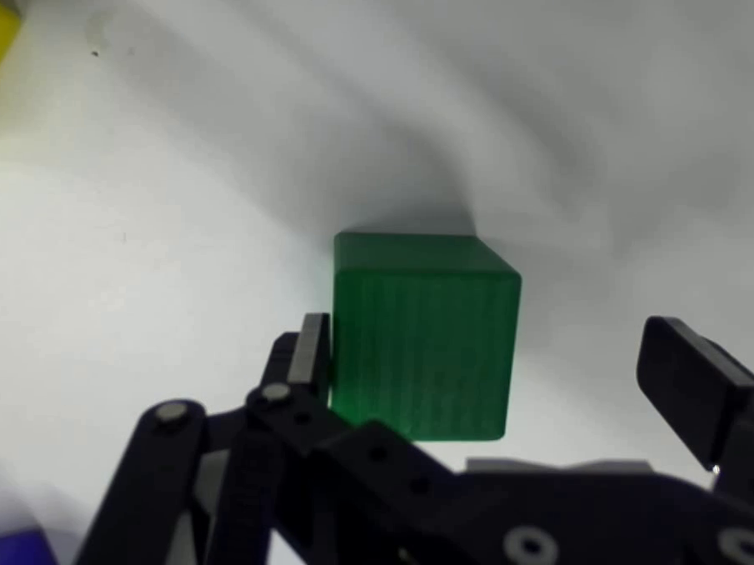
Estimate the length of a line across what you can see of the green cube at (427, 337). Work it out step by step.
Physical size ≈ 4.9 cm
Edges: (333, 334), (515, 340)
Apparent size = sqrt((515 - 333)^2 + (340 - 334)^2) = 182 px
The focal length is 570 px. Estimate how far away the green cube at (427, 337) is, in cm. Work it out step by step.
Distance = focal length * physical size / apparent size = 570 * 4.9 / 182 = 15.3 cm
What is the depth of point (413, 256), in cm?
16.6
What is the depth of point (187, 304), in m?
0.197
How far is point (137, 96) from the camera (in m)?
0.179
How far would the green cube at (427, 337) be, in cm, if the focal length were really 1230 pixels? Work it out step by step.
Distance = focal length * physical size / apparent size = 1230 * 4.9 / 182 = 33.1 cm
